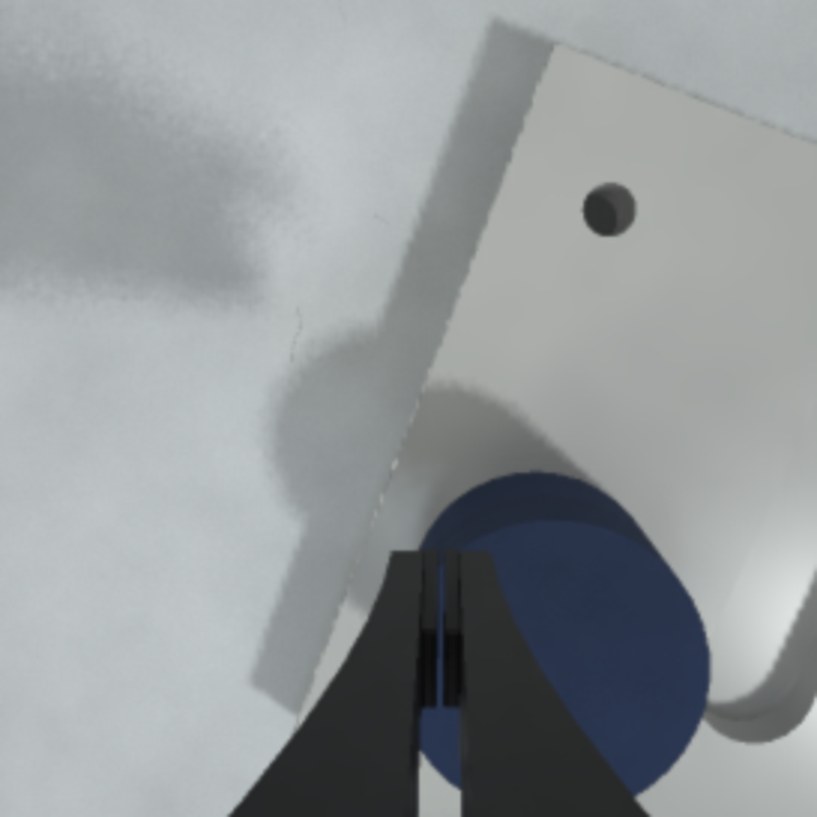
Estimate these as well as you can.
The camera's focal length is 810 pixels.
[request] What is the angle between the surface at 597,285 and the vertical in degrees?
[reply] 90
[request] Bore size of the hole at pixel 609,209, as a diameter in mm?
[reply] 11
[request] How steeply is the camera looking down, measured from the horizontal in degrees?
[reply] 81
